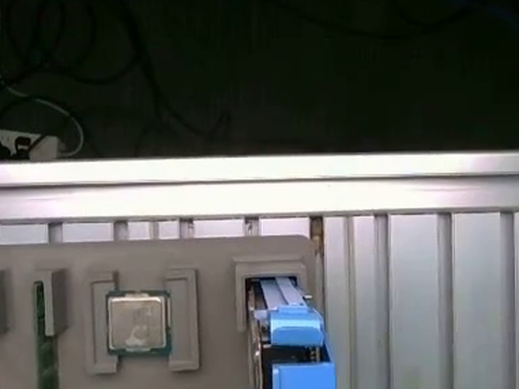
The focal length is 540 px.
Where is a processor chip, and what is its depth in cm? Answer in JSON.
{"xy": [135, 320], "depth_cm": 31.2}
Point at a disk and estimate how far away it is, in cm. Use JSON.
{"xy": [292, 370], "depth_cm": 17.4}
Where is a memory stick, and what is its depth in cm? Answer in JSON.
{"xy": [46, 378], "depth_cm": 30.7}
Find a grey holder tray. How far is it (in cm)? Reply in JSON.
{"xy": [79, 261], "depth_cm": 32.2}
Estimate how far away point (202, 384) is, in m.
0.33
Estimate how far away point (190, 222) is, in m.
0.33
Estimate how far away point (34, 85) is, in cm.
116.2
